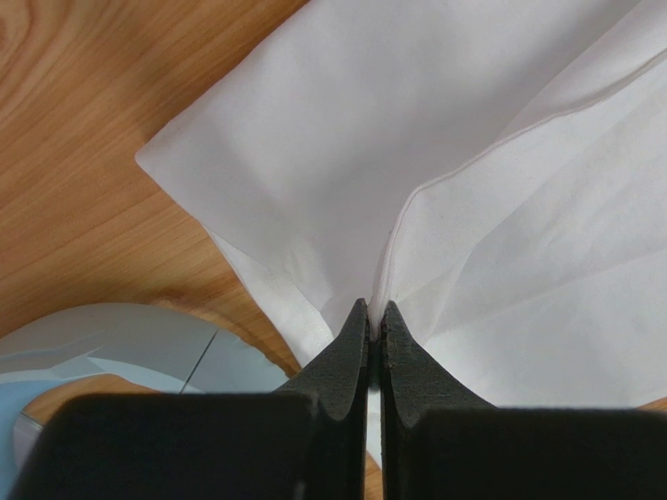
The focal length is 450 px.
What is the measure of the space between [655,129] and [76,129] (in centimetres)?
23.2

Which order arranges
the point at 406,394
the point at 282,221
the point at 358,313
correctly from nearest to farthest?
1. the point at 406,394
2. the point at 358,313
3. the point at 282,221

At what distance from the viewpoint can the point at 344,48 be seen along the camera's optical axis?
161 mm

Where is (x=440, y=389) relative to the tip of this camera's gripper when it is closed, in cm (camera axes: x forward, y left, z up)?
(-7.1, -0.4, -0.4)

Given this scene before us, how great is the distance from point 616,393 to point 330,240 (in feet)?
0.68

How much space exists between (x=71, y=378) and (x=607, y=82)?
232 mm

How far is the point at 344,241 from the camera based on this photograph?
19.9 centimetres

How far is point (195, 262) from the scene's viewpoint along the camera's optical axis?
0.21 m

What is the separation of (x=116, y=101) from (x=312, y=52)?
0.241 feet

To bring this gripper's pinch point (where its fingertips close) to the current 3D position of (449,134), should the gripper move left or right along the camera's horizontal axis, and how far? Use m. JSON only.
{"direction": "right", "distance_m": 0.032}

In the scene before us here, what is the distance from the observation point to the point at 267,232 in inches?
7.73

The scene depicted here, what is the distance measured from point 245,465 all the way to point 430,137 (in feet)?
0.54

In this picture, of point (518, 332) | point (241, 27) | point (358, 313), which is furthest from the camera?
point (518, 332)

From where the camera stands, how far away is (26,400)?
205mm

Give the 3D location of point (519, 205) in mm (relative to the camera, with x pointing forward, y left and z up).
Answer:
(194, -83, 20)

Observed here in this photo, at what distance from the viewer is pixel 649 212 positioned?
19.6 cm

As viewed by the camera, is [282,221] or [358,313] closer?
[358,313]

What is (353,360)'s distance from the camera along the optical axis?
9.4 centimetres

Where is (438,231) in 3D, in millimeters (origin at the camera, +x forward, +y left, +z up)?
(196, -46, 8)

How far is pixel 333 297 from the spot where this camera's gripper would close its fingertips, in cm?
6.5

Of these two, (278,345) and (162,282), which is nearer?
(162,282)

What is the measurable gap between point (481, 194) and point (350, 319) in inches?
3.89

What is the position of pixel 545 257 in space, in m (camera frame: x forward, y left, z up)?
(0.207, -0.102, -0.004)

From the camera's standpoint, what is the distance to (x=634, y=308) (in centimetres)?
22.8

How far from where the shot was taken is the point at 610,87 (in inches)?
6.62

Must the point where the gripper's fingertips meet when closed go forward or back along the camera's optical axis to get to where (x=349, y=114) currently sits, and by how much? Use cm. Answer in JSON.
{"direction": "forward", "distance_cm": 2.5}

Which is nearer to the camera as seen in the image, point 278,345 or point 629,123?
point 629,123
